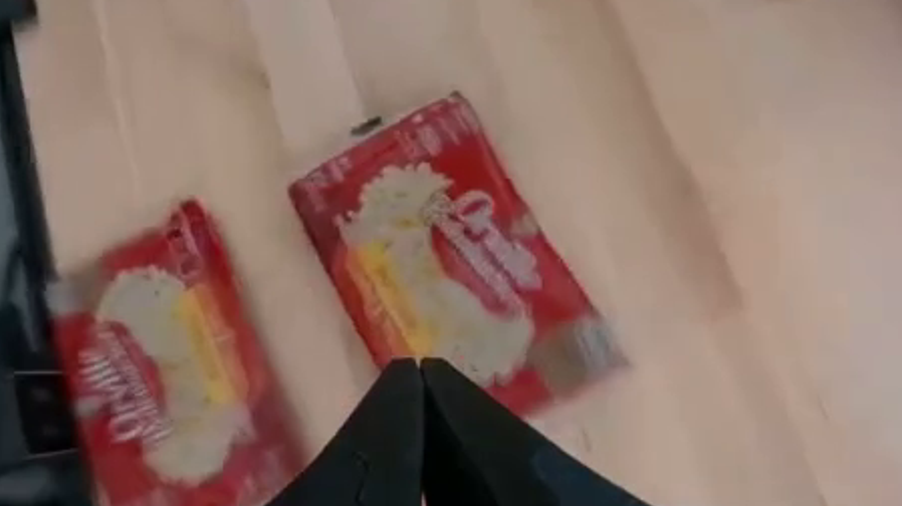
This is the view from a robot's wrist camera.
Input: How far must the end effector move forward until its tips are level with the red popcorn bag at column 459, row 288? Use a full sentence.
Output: In the pointing direction, the distance still to close between the jaws and the red popcorn bag at column 459, row 288 is 19.5 centimeters.
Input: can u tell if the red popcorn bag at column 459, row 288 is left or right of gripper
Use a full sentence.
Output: Relative to the end effector, the red popcorn bag at column 459, row 288 falls on the right.
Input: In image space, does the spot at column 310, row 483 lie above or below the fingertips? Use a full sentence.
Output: The spot at column 310, row 483 appears below the fingertips in the 2D image.
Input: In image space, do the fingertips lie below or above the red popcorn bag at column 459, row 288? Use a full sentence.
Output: In the shot, the fingertips are below the red popcorn bag at column 459, row 288.
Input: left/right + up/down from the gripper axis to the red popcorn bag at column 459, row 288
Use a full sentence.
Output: The sideways and vertical offset from the gripper's axis to the red popcorn bag at column 459, row 288 is 3.4 centimeters right and 6.1 centimeters down.
